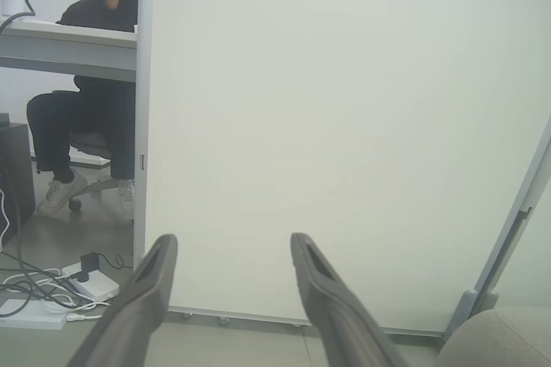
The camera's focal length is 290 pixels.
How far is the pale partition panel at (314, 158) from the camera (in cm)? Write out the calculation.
True size ≈ 95.3 cm
Edges: (149, 152), (528, 166)
Size in pixels = √((528 - 149)² + (166 - 152)²) = 379 px
Distance from the camera = focal length · true size / size in pixels = 290 · 95.3 / 379 = 72.9 cm
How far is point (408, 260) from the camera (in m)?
0.79
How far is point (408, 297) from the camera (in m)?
0.84
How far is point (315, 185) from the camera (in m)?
0.71
